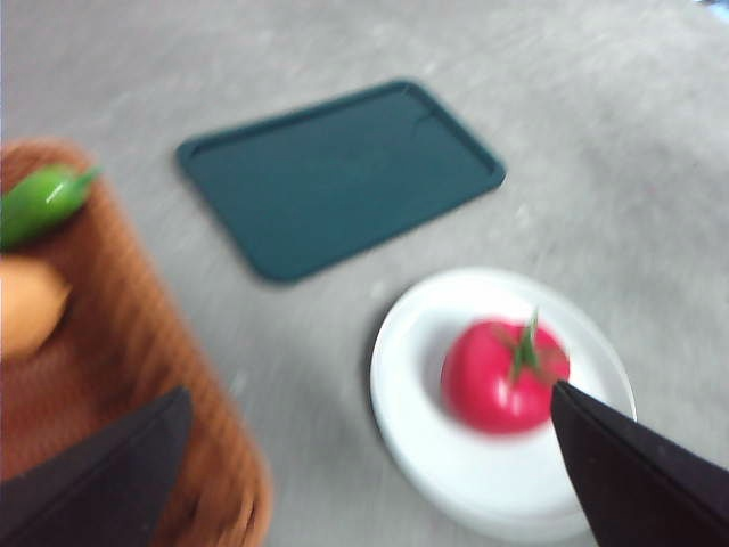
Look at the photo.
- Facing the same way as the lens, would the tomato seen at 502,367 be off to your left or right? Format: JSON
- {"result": "right"}
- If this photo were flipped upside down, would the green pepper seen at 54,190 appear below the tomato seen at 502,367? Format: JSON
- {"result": "yes"}
